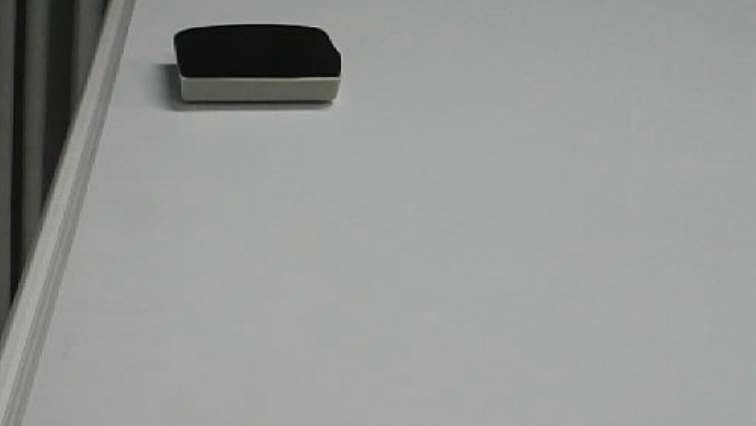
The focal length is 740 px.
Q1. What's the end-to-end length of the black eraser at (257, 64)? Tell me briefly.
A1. 10.7 cm end to end.

